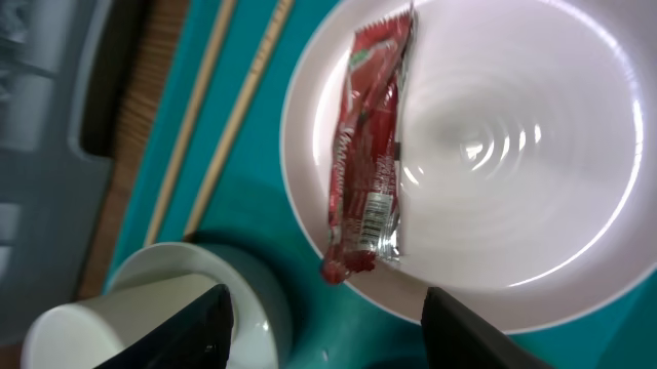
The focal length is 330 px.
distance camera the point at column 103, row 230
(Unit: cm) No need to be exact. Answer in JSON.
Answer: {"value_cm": 27}
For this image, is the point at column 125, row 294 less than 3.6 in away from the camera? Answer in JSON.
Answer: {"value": false}
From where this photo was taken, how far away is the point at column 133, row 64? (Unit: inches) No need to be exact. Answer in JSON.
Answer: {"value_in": 10}
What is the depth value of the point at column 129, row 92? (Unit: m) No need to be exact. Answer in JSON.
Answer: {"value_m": 0.25}
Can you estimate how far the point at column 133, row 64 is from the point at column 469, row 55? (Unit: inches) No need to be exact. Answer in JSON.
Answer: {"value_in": 9}
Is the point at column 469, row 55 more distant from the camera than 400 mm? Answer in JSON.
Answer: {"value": false}
